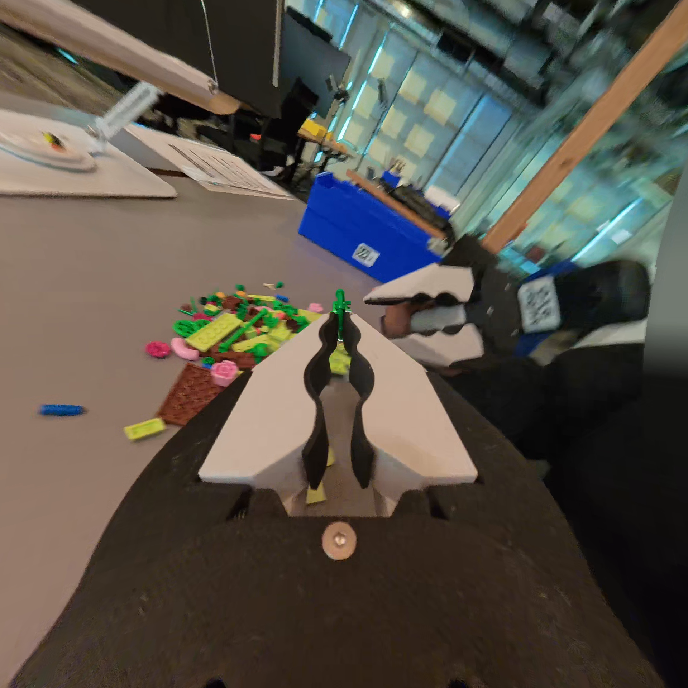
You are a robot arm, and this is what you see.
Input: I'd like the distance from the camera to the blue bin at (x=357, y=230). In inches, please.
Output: ~20.7in
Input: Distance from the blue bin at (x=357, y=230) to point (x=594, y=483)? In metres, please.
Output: ~0.471m
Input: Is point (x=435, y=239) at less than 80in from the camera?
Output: yes
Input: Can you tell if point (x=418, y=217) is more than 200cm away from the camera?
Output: no
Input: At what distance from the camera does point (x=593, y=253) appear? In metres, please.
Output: ~4.863m
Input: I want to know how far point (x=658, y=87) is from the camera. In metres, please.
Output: ~2.702m
